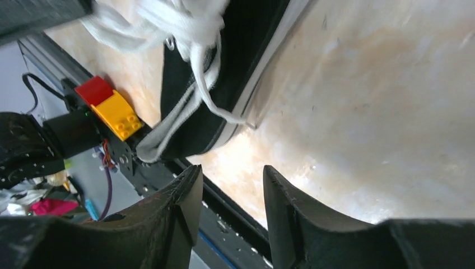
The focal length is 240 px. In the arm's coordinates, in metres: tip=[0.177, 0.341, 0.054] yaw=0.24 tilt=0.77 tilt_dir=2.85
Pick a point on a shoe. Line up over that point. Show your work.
Shoe: at (215, 70)
Going straight down, the gripper lands at: (270, 141)
Error right in the picture: about -0.010 m
Error up in the picture: about 0.058 m
Picture right, in the arm's axes = (cos(yaw), sin(yaw)) = (cos(0.24), sin(0.24)) = (0.971, 0.238)
Picture up, in the arm's axes = (-sin(yaw), cos(yaw)) = (-0.238, 0.971)
Move = error right * picture right + error up * picture up = -0.010 * (0.971, 0.238) + 0.058 * (-0.238, 0.971) = (-0.024, 0.054) m
New position = tip + move = (0.177, 0.341) + (-0.024, 0.054) = (0.153, 0.395) m
Length of the move = sqrt((-0.024)^2 + 0.054^2) = 0.059 m
Lined up before moving (within 0.02 m)? 0.059 >= 0.02, so no
